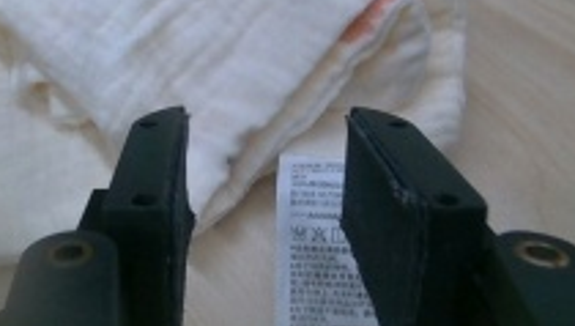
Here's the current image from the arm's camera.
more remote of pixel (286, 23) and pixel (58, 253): Pixel (286, 23)
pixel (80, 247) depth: 0.067 meters
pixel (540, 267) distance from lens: 0.071 meters
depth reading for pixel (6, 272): 0.165 meters
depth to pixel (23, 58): 0.178 meters
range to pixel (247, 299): 0.154 meters
